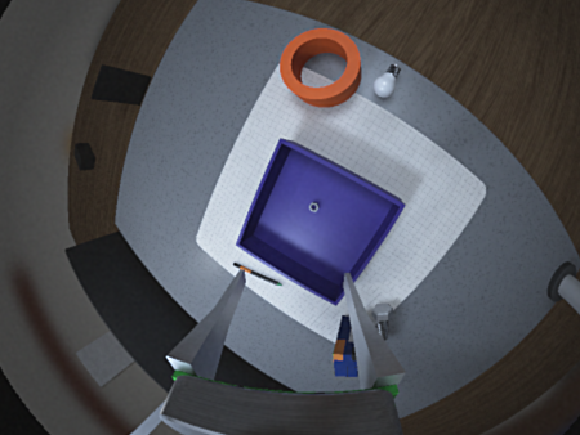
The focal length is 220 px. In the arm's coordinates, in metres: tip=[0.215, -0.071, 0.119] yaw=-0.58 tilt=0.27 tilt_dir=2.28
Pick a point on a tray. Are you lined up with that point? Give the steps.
Tray: pixel (321, 232)
Going straight down, the gripper lands at: (328, 224)
Offset right in the image ≈ -0.010 m
Offset up in the image ≈ -0.014 m
Image right, in the arm's axes = (cos(yaw), sin(yaw)) = (cos(-0.58), sin(-0.58)) = (0.836, -0.548)
Image up, in the arm's axes = (-sin(yaw), cos(yaw)) = (0.548, 0.836)
Move = offset right × image right + offset up × image up = -0.010 × (0.836, -0.548) + (-0.014) × (0.548, 0.836) = (-0.016, -0.006) m
Goal = tip + move = (0.215, -0.071) + (-0.016, -0.006) = (0.199, -0.077) m
Distance to move = √((-0.016)² + (-0.006)²) = 0.017 m
Lined up (within 0.02 m)? 0.017 < 0.02, so yes
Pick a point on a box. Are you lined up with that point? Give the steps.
Box: pixel (344, 350)
Going straight down, the gripper lands at: (328, 224)
Offset right in the image ≈ 0.051 m
Offset up in the image ≈ -0.171 m
Image right, in the arm's axes = (cos(yaw), sin(yaw)) = (cos(-0.58), sin(-0.58)) = (0.836, -0.548)
Image up, in the arm's axes = (-sin(yaw), cos(yaw)) = (0.548, 0.836)
Move = offset right × image right + offset up × image up = 0.051 × (0.836, -0.548) + (-0.171) × (0.548, 0.836) = (-0.051, -0.171) m
Goal = tip + move = (0.215, -0.071) + (-0.051, -0.171) = (0.164, -0.242) m
Distance to move = √((-0.051)² + (-0.171)²) = 0.178 m
Lined up (within 0.02 m)? 0.178 ≥ 0.02, so no
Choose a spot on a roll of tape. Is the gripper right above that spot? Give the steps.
Roll of tape: pixel (311, 49)
Going straight down, the gripper lands at: (328, 224)
Offset right in the image ≈ -0.028 m
Offset up in the image ≈ 0.262 m
Image right, in the arm's axes = (cos(yaw), sin(yaw)) = (cos(-0.58), sin(-0.58)) = (0.836, -0.548)
Image up, in the arm's axes = (-sin(yaw), cos(yaw)) = (0.548, 0.836)
Move = offset right × image right + offset up × image up = -0.028 × (0.836, -0.548) + 0.262 × (0.548, 0.836) = (0.120, 0.234) m
Goal = tip + move = (0.215, -0.071) + (0.120, 0.234) = (0.335, 0.163) m
Distance to move = √(0.120² + 0.234²) = 0.263 m
Lined up (within 0.02 m)? 0.263 ≥ 0.02, so no
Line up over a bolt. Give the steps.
Bolt: pixel (382, 315)
Going straight down, the gripper lands at: (328, 224)
Offset right in the image ≈ 0.101 m
Offset up in the image ≈ -0.139 m
Image right, in the arm's axes = (cos(yaw), sin(yaw)) = (cos(-0.58), sin(-0.58)) = (0.836, -0.548)
Image up, in the arm's axes = (-sin(yaw), cos(yaw)) = (0.548, 0.836)
Move = offset right × image right + offset up × image up = 0.101 × (0.836, -0.548) + (-0.139) × (0.548, 0.836) = (0.008, -0.172) m
Goal = tip + move = (0.215, -0.071) + (0.008, -0.172) = (0.223, -0.243) m
Distance to move = √(0.008² + (-0.172)²) = 0.172 m
Already lined up (within 0.02 m)? 0.172 ≥ 0.02, so no
